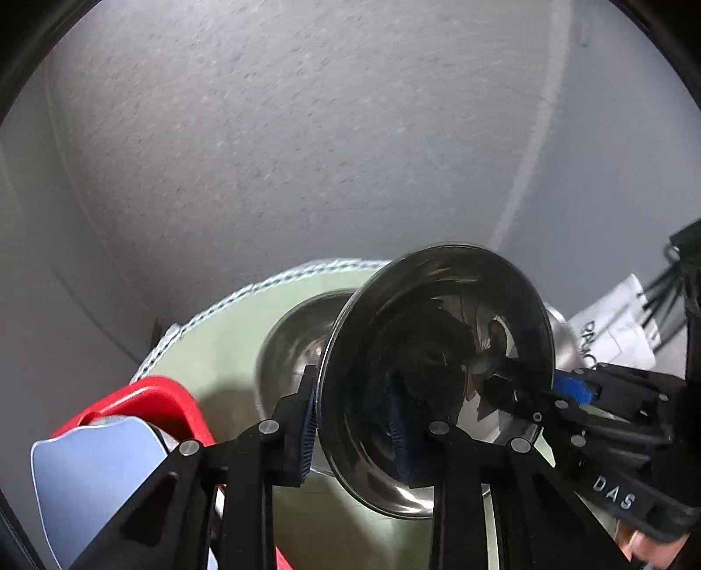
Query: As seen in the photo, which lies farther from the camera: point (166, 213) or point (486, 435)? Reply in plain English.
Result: Point (166, 213) sits farther back.
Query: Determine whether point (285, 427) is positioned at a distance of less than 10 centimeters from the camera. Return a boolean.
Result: True
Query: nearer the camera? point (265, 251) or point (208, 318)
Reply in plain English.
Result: Point (208, 318) is the nearer one.
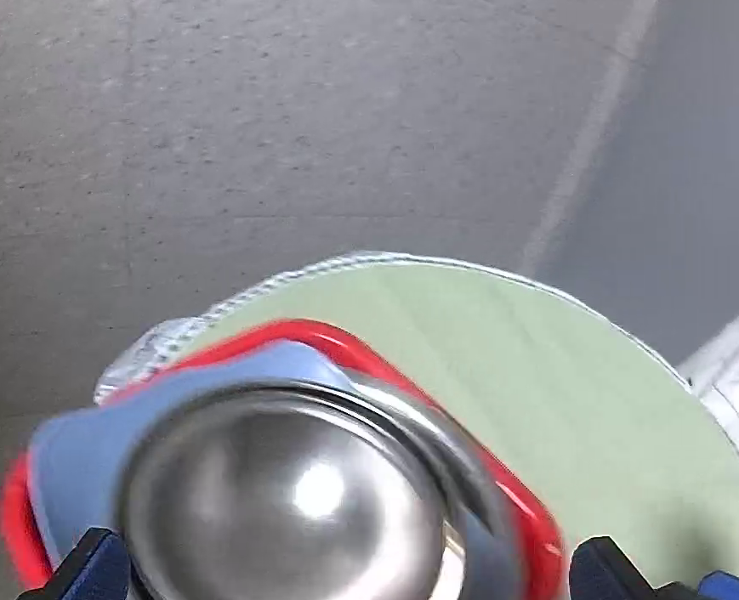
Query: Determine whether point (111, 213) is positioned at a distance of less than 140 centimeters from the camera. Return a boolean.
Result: True
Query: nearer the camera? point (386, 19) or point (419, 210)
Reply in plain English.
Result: Point (386, 19) is the nearer one.
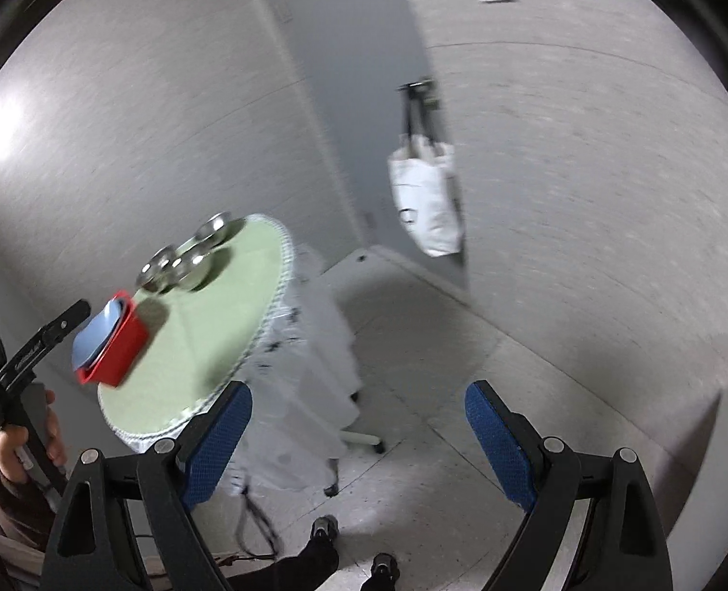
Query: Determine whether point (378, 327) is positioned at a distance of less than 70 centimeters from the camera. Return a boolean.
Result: False
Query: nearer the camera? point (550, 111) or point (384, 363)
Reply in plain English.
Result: Point (550, 111) is the nearer one.
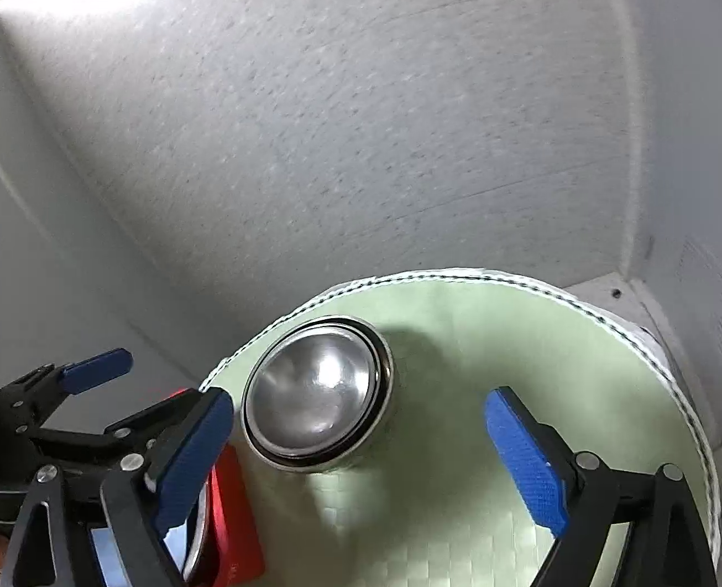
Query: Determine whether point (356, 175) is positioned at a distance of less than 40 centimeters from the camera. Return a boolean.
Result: False
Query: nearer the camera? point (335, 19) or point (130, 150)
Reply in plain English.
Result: Point (335, 19) is the nearer one.
